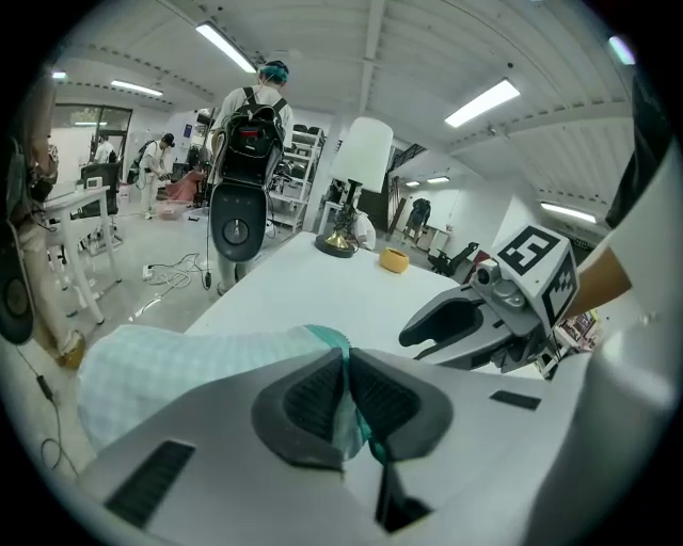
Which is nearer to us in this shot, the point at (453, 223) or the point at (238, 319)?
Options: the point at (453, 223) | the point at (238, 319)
the point at (238, 319)
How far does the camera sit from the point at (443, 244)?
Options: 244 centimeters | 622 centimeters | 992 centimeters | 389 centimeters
389 centimeters
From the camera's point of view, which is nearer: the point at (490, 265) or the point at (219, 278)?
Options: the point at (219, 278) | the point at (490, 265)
the point at (490, 265)
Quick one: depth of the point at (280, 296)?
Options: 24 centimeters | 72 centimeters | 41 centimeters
24 centimeters
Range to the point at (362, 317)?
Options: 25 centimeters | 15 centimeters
25 centimeters
